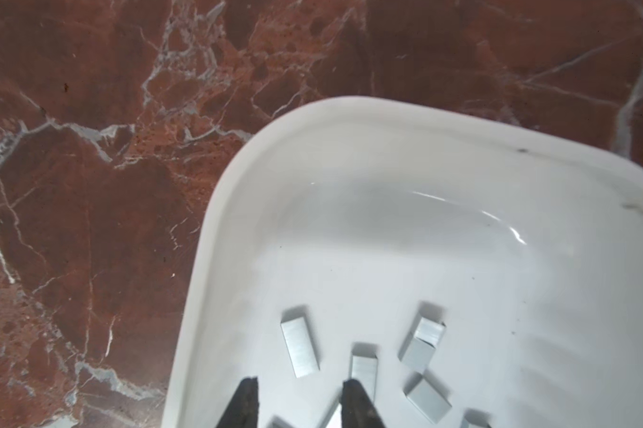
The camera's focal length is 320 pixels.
The left/right displacement of the white tray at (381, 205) relative to the tool tip is 4 cm right.
Seen from the camera, the white tray lies at a depth of 16 cm.
To bring the jaws onto the white tray vertically in the wrist view, the gripper should travel 2 cm up.
